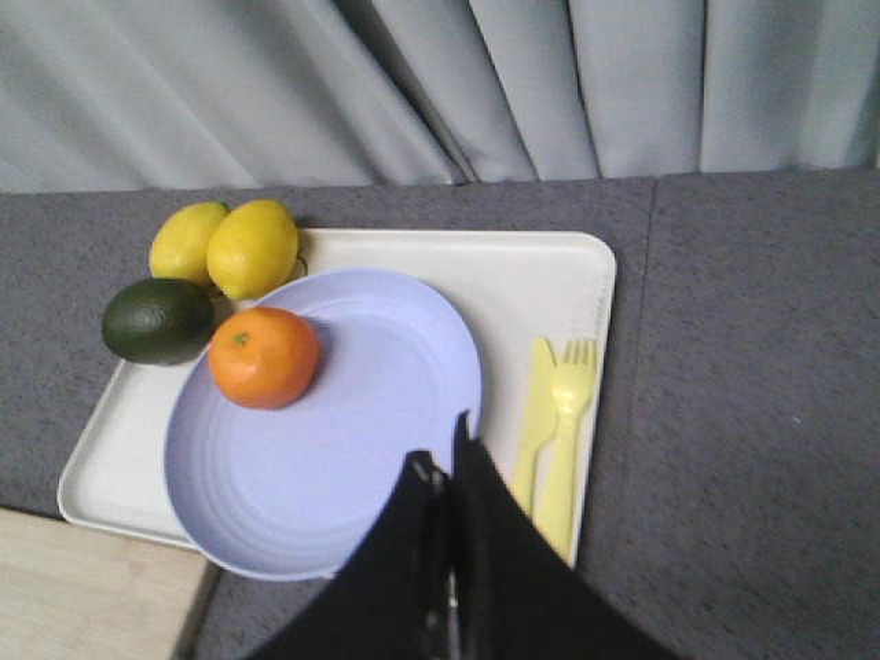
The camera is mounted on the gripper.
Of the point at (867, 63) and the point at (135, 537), the point at (135, 537) is lower.
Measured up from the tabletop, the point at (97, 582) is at 1.7 cm.
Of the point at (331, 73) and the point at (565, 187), the point at (331, 73) is higher.
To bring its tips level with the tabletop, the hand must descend 29.7 cm.
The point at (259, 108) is 9.0 cm above the tabletop.
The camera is 40.9 cm above the tabletop.
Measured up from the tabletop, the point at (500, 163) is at 2.1 cm.
